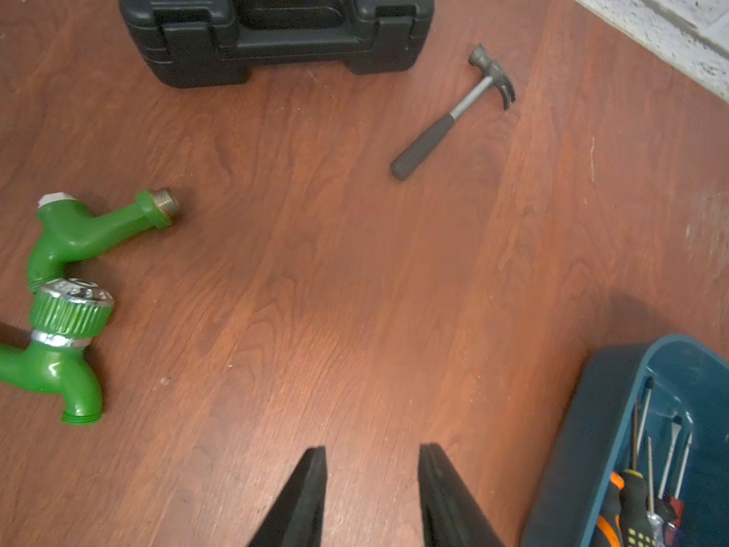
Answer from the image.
Moving straight along its axis, the tool tip reaches the level of the black tool case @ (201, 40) after 21 centimeters.
Relative to my fingers, the black tool case is on my left.
With respect to the fingers, the green tap @ (79, 236) is located on the left.
The vertical component of the black tool case's offset from the gripper axis, in the wrist image, is 13 centimeters up.
For the fingertips to be even with the green tap @ (79, 236), the arm must advance 14 centimeters.
